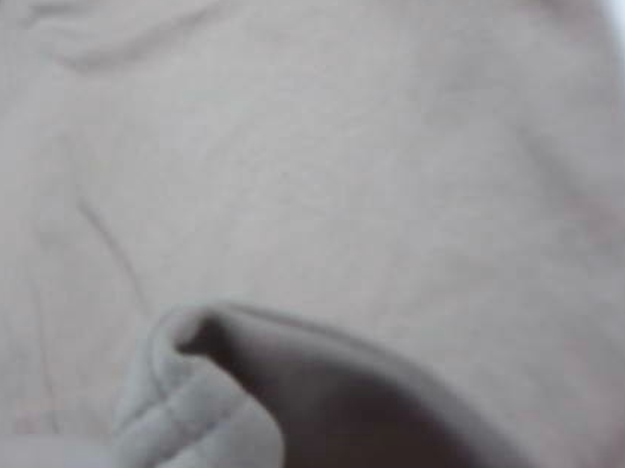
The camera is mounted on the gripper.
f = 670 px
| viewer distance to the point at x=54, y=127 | 38.2 cm |
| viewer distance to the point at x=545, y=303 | 16.6 cm |
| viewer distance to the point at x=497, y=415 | 16.9 cm |
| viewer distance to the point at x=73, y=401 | 31.8 cm |
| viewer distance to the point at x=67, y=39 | 38.8 cm |
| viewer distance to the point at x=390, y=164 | 20.4 cm |
